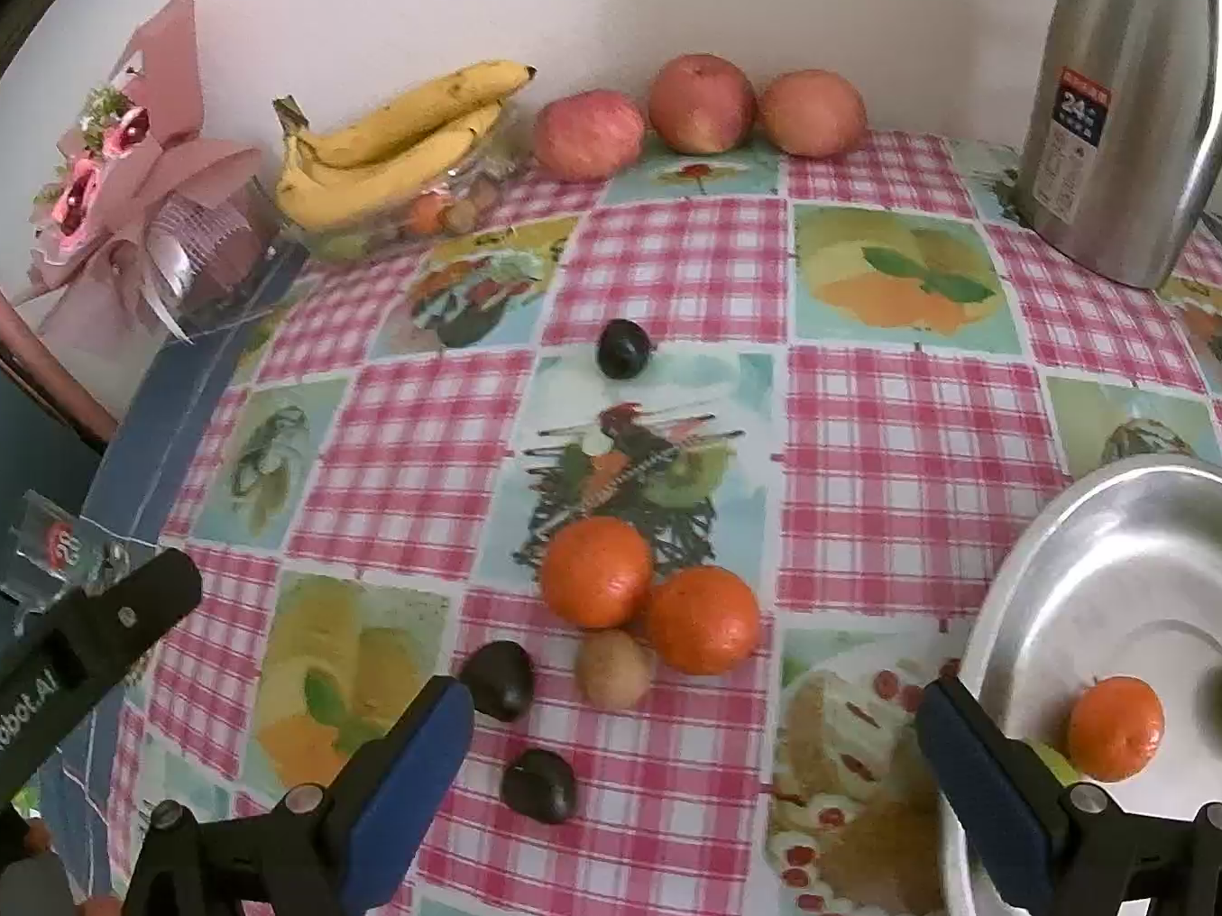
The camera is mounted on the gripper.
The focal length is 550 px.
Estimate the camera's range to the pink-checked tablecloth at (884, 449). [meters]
0.213 meters
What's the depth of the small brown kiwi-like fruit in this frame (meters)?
0.170 meters
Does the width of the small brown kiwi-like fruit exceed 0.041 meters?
nope
